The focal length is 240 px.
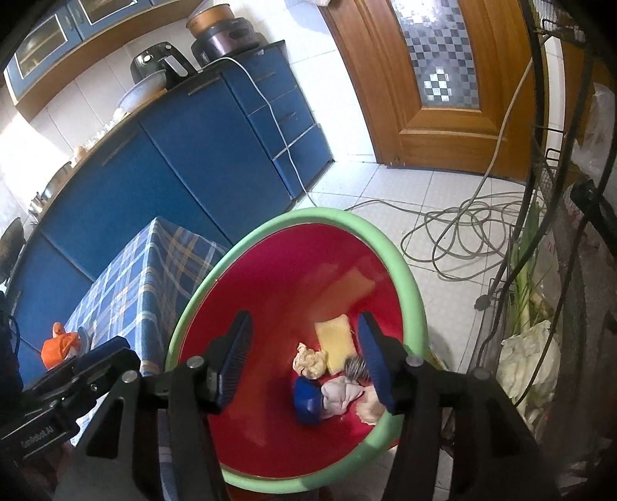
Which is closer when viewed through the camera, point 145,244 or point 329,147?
point 145,244

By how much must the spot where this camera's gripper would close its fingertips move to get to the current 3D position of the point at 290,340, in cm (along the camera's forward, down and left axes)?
(23.5, 10.1, 2.5)

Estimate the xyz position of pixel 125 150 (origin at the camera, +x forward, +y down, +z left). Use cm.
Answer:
(52.7, -32.8, 56.7)

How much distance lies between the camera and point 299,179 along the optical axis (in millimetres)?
1159

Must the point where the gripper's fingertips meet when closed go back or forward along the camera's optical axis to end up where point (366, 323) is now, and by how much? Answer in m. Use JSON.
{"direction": "back", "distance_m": 0.025}

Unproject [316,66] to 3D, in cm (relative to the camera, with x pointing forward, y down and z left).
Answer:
(86.0, -89.6, -4.8)

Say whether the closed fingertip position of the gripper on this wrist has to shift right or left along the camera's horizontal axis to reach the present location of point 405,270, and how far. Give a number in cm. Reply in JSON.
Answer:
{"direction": "right", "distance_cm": 6.0}

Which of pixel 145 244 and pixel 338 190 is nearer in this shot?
pixel 145 244

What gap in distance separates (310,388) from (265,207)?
34.10 inches

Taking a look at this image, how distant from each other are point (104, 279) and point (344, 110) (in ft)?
3.888

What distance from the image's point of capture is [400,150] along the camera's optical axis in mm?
980

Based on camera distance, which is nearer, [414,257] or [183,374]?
[183,374]

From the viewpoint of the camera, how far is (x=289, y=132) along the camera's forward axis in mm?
1033

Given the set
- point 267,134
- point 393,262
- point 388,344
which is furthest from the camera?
point 267,134

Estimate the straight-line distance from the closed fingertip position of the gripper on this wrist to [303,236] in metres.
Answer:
0.119

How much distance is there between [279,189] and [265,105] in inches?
16.12

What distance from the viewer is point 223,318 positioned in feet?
0.895

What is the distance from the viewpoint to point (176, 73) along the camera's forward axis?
2.003ft

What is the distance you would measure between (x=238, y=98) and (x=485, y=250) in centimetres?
109.1

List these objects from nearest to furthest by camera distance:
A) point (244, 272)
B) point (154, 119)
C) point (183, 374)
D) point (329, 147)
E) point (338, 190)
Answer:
1. point (183, 374)
2. point (244, 272)
3. point (154, 119)
4. point (338, 190)
5. point (329, 147)

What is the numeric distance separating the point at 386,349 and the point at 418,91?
39.80 inches

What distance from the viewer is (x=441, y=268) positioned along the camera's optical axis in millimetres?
687

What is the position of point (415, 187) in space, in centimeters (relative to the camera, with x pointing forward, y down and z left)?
(95.6, -30.4, -49.5)

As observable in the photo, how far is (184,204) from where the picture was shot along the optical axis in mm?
753

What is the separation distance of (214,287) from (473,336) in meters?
0.658

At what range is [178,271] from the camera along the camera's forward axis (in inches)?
15.74

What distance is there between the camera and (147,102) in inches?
20.46
